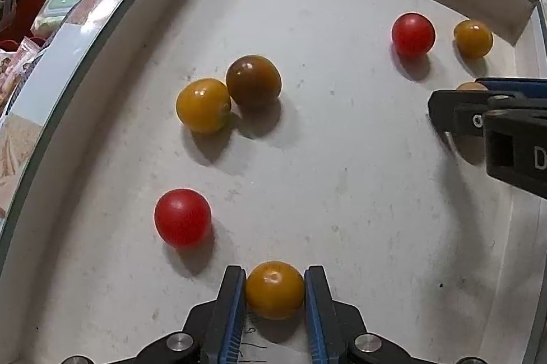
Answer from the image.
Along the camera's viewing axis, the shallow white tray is 6 inches out.
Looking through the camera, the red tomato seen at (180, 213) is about 5 inches away.
